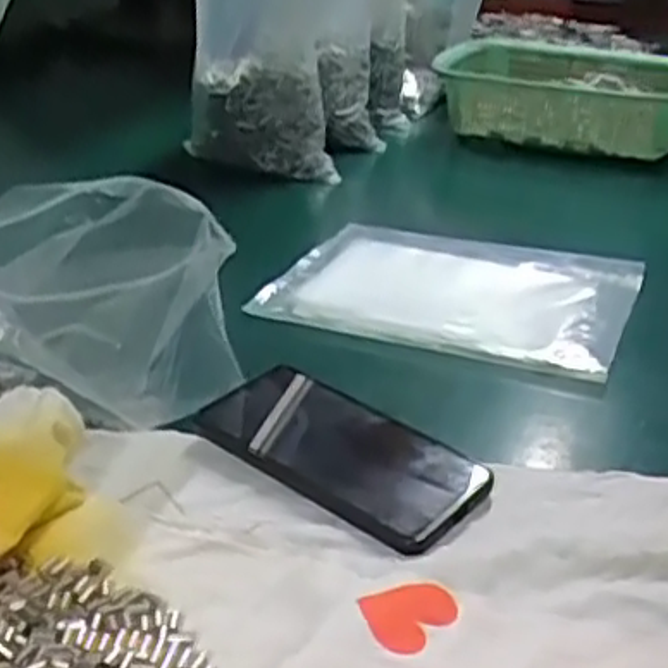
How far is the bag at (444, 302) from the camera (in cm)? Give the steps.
Opposite edges: (274, 279), (618, 345)
Physical span parallel to the image plane ≈ 26.5 cm
Apparent span = √((618 - 274)² + (345 - 279)²) = 350 px
Focal length ≈ 960 px
Depth = focal length · physical span / apparent span = 960 · 26.5 / 350 = 72.7 cm
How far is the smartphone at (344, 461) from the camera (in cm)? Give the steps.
Opposite edges: (226, 395), (461, 519)
Physical span parallel to the image plane ≈ 14.8 cm
Apparent span = √((461 - 226)² + (519 - 395)²) = 266 px
Depth = focal length · physical span / apparent span = 960 · 14.8 / 266 = 53.4 cm
